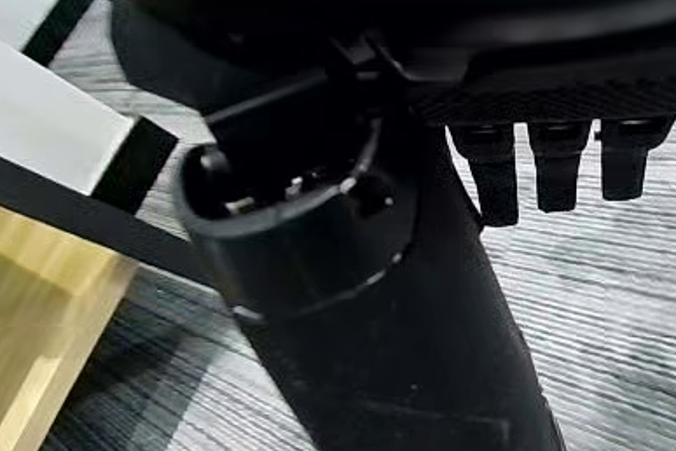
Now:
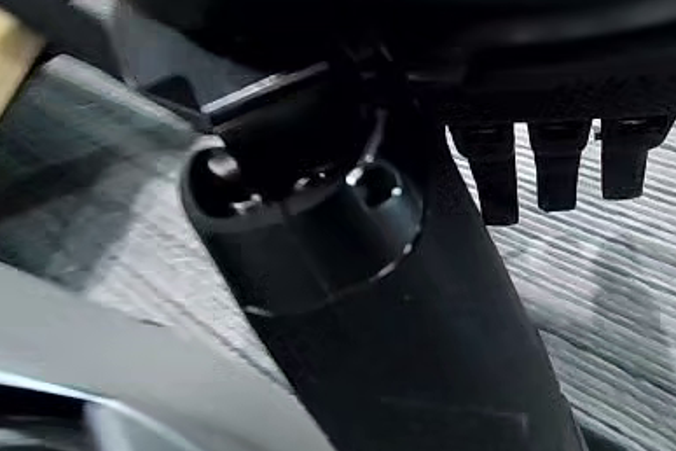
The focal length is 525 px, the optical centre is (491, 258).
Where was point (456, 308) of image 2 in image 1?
on the gripper
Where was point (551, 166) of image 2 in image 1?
on the gripper
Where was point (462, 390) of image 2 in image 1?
on the gripper
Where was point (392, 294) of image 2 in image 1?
on the gripper
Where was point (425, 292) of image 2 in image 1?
on the gripper
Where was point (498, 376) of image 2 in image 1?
on the gripper
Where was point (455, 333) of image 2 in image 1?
on the gripper
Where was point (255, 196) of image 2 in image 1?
on the gripper
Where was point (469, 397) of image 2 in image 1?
on the gripper
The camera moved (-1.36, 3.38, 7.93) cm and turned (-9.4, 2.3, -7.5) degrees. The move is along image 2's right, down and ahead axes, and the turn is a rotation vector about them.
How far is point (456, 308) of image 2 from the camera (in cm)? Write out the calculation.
Match in image 1: it moves with the camera, so can't triangulate
Depth: about 6.9 cm
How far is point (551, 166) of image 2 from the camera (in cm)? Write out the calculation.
Match in image 1: it moves with the camera, so can't triangulate
Depth: about 12.5 cm
